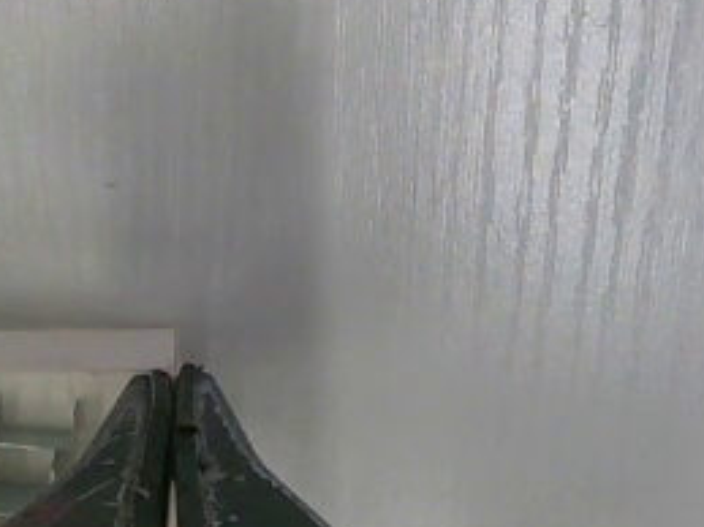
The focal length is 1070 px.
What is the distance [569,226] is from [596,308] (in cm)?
1.3

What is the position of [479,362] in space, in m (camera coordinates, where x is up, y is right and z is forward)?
(-0.014, 0.018, 0.155)

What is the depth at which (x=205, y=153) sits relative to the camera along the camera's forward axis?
143mm

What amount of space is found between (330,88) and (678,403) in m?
0.067

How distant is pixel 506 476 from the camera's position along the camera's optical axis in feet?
0.531

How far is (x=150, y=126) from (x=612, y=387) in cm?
7.4

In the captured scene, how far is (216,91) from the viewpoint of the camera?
140 millimetres

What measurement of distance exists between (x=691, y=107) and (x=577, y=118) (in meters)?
0.014

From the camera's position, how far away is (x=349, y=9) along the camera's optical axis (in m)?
0.137

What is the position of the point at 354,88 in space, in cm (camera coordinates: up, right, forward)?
(2.3, 0.0, 14.1)

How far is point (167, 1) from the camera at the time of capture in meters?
0.135

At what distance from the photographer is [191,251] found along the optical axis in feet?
0.484

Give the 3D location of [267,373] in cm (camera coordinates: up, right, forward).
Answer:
(-1.6, -1.3, 15.4)

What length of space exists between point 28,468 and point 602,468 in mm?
83

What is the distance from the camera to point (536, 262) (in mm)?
150

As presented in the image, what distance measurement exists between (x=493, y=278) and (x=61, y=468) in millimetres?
67

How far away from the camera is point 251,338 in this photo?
0.500ft

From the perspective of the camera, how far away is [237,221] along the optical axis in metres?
0.146
